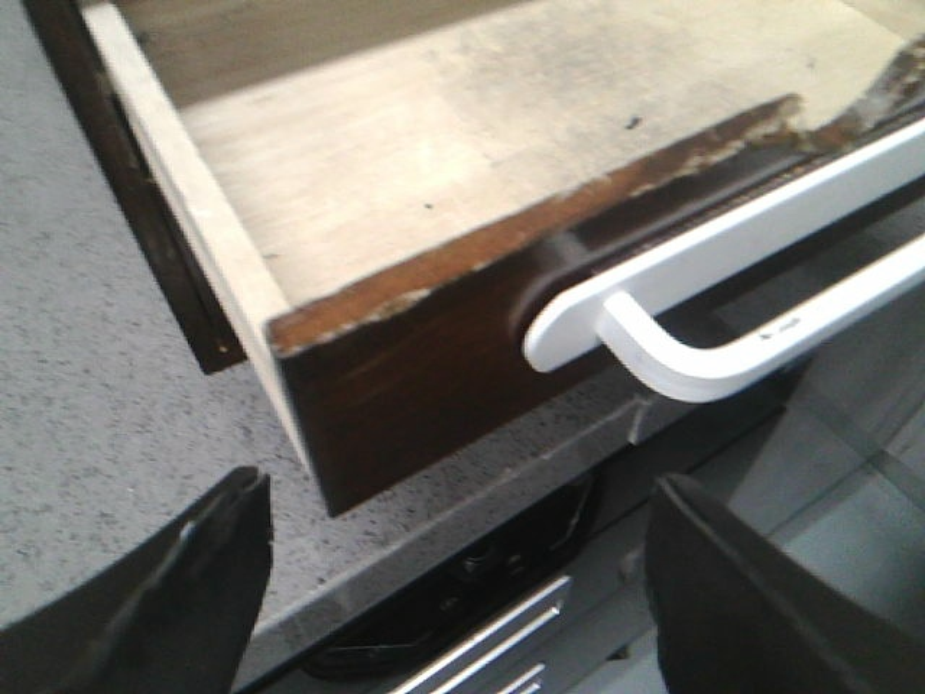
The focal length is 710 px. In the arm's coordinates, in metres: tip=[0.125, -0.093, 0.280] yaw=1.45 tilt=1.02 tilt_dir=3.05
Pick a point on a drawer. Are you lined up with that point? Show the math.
Drawer: pixel (421, 346)
Spot straight below the gripper: below the picture
Error right in the picture ≈ -0.009 m
Error up in the picture ≈ 0.042 m
Picture right, in the arm's axes = (cos(yaw), sin(yaw)) = (cos(1.45), sin(1.45)) = (0.121, 0.993)
Picture up, in the arm's axes = (-sin(yaw), cos(yaw)) = (-0.993, 0.121)
Move = error right × picture right + error up × picture up = -0.009 × (0.121, 0.993) + 0.042 × (-0.993, 0.121) = (-0.043, -0.004) m
Goal = tip + move = (0.125, -0.093) + (-0.043, -0.004) = (0.082, -0.097) m
Distance to move = √((-0.043)² + (-0.004)²) = 0.043 m
Lined up (within 0.02 m)? 0.043 ≥ 0.02, so no
